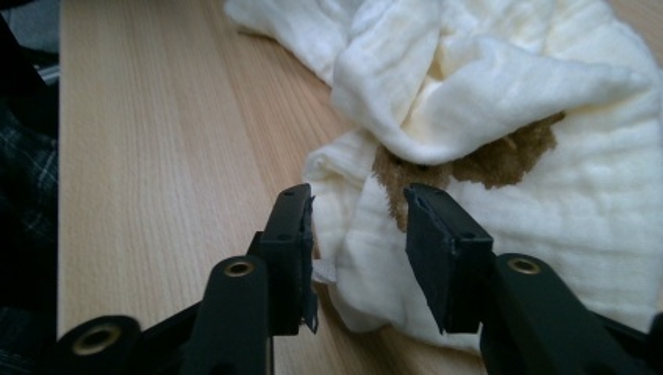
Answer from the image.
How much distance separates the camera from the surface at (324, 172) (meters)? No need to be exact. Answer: 0.12 meters
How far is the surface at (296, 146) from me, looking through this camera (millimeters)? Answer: 142 millimeters
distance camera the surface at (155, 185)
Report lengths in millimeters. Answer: 139 millimeters
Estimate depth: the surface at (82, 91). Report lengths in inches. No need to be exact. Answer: 7 inches
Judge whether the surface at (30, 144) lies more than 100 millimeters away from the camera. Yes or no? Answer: Yes
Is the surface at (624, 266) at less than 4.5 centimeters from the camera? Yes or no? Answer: No
